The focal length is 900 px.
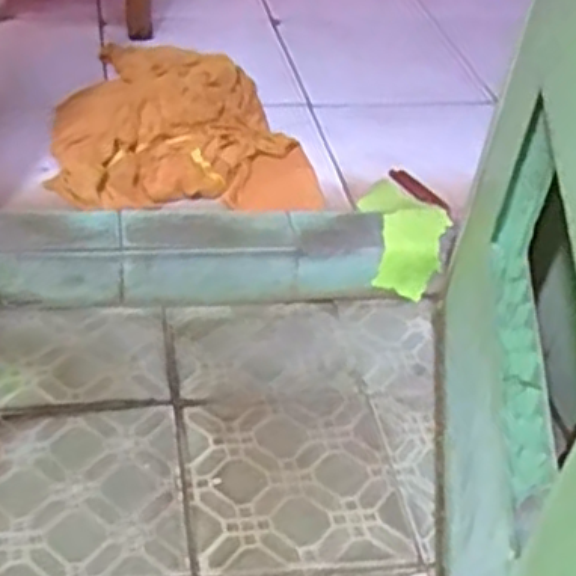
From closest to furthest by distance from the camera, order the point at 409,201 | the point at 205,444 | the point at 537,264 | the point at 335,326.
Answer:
1. the point at 537,264
2. the point at 205,444
3. the point at 335,326
4. the point at 409,201

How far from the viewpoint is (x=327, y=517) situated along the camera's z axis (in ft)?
2.797

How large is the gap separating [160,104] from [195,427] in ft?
1.763

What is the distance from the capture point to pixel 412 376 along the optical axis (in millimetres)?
1007

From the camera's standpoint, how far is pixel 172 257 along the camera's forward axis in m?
1.039

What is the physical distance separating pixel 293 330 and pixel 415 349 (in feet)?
0.459

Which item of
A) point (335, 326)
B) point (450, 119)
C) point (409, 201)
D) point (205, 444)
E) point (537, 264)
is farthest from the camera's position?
point (450, 119)

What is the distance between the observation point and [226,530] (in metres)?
0.826

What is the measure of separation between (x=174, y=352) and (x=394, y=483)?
272 millimetres

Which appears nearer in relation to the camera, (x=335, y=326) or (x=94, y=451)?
(x=94, y=451)

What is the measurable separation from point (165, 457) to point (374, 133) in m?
0.716

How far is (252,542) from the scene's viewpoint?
820mm

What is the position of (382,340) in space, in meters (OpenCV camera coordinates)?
(0.107, 0.059, 1.049)

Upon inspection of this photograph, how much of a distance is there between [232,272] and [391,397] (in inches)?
9.20

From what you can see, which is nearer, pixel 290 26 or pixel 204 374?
pixel 204 374

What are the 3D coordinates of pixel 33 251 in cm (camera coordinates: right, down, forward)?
(-29.2, -4.2, 101.2)

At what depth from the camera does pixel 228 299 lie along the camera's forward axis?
3.484ft

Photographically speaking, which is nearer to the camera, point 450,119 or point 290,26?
point 450,119

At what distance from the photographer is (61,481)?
33.46 inches

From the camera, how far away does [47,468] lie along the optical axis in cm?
86.2

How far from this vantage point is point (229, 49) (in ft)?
5.294

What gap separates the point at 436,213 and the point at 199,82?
428 millimetres

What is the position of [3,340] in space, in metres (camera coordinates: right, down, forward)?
(-0.319, 0.059, 0.989)
